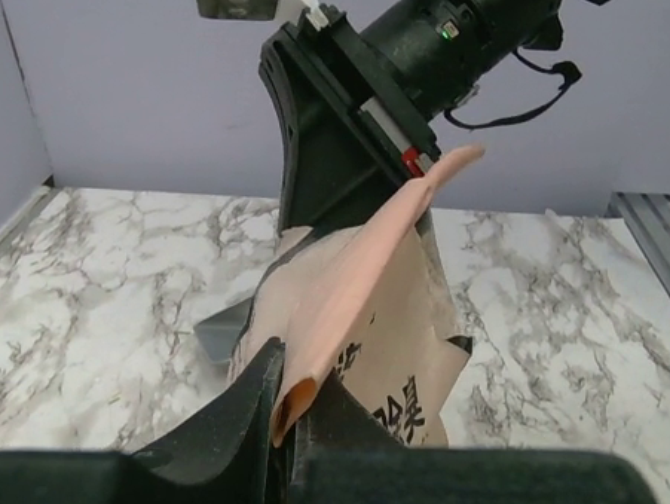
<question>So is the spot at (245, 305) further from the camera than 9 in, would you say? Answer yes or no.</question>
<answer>yes</answer>
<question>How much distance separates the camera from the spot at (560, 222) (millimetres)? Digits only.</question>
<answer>704</answer>
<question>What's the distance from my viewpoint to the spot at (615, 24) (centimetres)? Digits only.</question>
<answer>63.7</answer>
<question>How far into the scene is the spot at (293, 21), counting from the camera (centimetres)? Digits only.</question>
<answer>27.8</answer>
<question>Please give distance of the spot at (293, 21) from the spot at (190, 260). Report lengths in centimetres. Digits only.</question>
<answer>38.7</answer>
